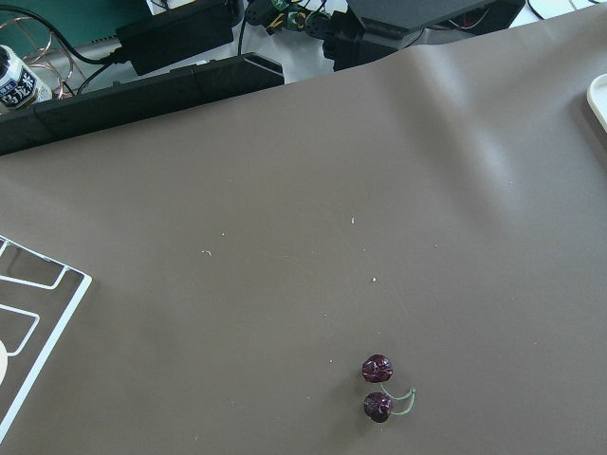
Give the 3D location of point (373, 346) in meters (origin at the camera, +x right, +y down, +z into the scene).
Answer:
(0.071, 0.119, 0.450)

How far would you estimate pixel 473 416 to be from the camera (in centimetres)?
42.6

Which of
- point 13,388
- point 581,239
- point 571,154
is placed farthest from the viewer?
point 571,154

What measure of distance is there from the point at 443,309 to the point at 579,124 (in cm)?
29.7

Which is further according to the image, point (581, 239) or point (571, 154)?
point (571, 154)

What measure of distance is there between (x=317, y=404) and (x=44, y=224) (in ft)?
1.19

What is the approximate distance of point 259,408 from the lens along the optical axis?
431 mm

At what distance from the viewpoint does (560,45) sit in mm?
581

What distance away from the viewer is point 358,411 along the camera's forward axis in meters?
0.43

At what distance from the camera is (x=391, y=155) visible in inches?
20.72

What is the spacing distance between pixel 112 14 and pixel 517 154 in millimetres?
588

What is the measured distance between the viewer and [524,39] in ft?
1.92

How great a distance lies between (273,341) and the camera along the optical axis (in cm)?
45.3

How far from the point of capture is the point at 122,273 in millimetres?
480

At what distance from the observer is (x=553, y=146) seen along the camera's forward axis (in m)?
0.53

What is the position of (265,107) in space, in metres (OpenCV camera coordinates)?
(-0.049, -0.153, 0.552)

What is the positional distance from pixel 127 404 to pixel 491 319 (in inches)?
14.86

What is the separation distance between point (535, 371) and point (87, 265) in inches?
18.92

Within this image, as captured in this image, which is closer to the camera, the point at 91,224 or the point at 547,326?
the point at 547,326

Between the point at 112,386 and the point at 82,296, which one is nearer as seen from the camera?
the point at 112,386

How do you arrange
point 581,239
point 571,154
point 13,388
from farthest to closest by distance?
point 571,154 > point 581,239 > point 13,388

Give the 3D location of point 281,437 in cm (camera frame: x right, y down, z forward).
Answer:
(-2.2, 19.8, 42.1)

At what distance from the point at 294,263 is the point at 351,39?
1.072 feet
